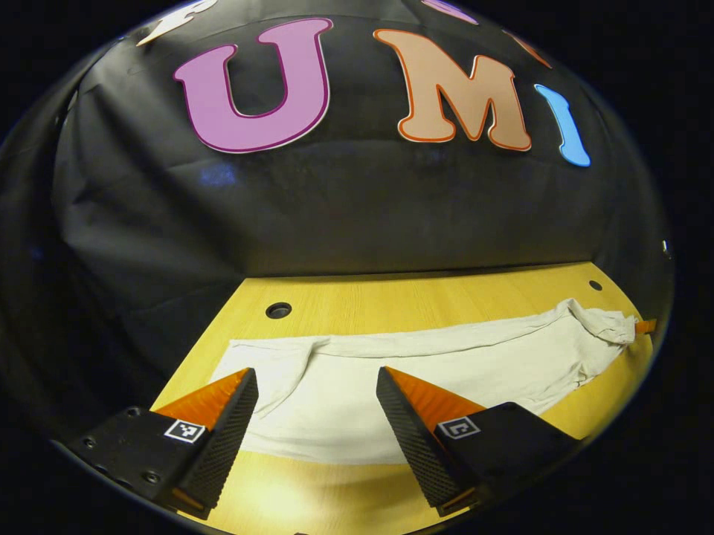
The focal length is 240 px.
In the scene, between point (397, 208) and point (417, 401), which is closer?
point (417, 401)

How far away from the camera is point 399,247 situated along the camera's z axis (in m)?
0.425

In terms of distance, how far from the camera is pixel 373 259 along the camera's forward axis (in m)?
0.448

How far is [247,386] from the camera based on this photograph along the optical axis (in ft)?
0.347

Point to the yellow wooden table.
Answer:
(422,297)

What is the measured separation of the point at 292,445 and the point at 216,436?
0.185 m

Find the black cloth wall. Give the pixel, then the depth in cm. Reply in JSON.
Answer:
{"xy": [326, 208], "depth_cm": 38.3}

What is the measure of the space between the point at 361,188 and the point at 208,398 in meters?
0.355

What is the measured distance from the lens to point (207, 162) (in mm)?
303

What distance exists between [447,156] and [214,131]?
0.360 metres

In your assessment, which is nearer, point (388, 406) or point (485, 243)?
point (388, 406)

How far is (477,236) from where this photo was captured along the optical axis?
402 mm

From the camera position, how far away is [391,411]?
107mm

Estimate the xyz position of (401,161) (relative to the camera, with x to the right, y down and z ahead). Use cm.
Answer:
(7.3, -17.7, 31.9)

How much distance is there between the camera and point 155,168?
0.283 meters

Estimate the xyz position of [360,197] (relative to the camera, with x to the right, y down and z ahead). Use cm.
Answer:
(0.8, -12.7, 36.5)

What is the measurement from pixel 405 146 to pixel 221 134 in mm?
282

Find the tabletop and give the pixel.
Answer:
(278, 310)

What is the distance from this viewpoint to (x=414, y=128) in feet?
0.924

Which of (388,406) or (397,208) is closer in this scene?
(388,406)
